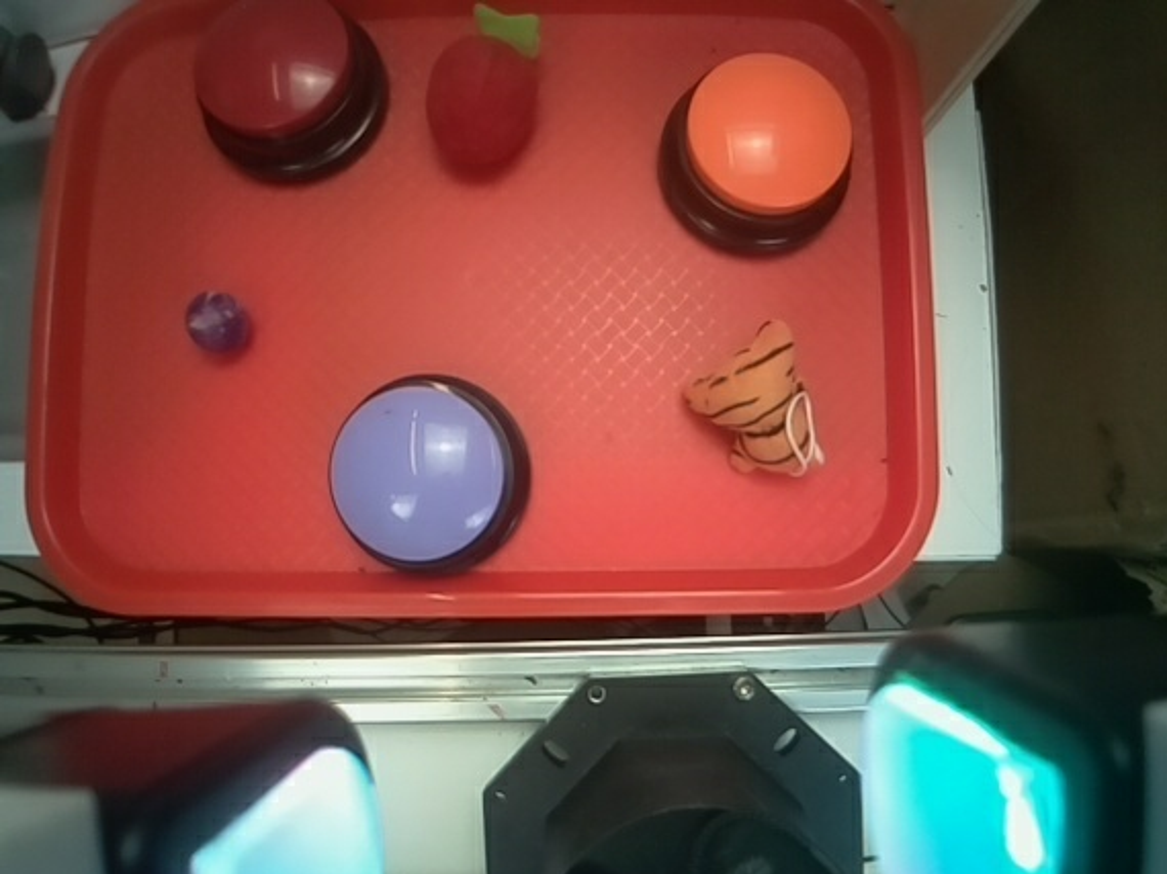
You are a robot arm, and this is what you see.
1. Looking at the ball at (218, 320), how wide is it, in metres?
about 0.027 metres
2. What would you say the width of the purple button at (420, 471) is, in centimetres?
about 7.5 centimetres
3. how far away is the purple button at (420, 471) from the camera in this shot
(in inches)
about 10.3 inches
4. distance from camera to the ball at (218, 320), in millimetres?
about 274 millimetres
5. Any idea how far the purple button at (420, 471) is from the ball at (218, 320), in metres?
about 0.112 metres
